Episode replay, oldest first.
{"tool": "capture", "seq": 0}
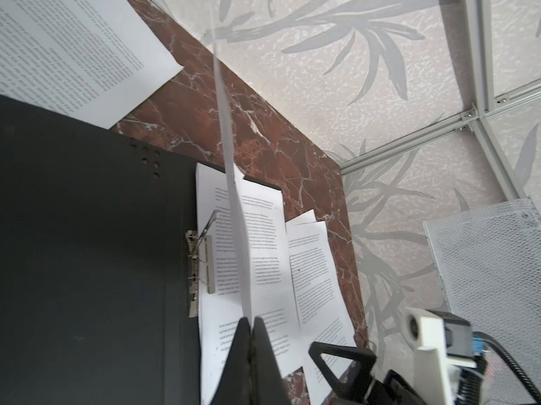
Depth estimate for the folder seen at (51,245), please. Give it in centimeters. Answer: 18.7
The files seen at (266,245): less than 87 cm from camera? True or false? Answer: true
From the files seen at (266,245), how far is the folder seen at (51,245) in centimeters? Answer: 29.3
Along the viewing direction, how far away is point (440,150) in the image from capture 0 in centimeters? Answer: 70.0
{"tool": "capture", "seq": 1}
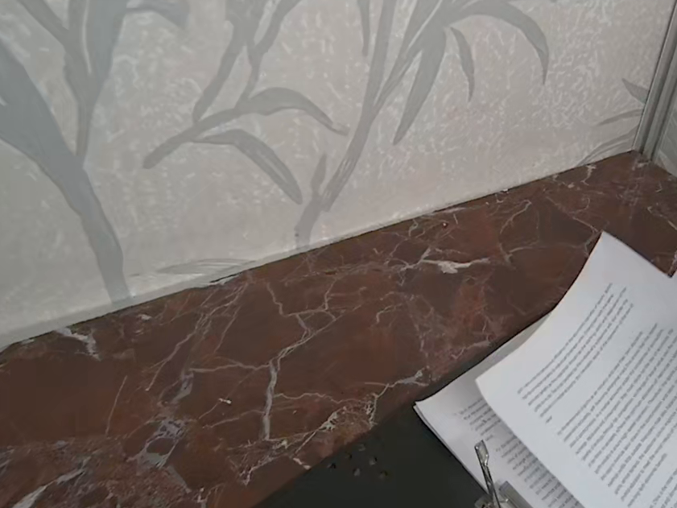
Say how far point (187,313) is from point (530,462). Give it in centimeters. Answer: 37.1
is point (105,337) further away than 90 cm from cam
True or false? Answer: false
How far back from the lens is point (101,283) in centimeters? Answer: 63.7
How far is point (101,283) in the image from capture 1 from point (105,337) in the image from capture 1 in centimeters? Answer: 7.1
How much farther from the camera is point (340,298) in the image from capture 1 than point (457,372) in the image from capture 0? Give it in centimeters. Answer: 38.4
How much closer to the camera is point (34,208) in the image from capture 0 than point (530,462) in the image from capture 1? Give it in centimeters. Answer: 25.3
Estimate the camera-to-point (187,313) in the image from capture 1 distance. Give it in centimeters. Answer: 60.7
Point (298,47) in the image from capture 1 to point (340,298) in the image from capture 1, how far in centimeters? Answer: 25.0
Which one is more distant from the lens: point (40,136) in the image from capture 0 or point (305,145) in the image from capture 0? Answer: point (305,145) in the image from capture 0
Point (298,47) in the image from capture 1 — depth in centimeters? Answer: 57.9
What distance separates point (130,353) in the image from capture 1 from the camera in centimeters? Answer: 57.0
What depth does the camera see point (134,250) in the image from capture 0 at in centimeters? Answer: 23.9
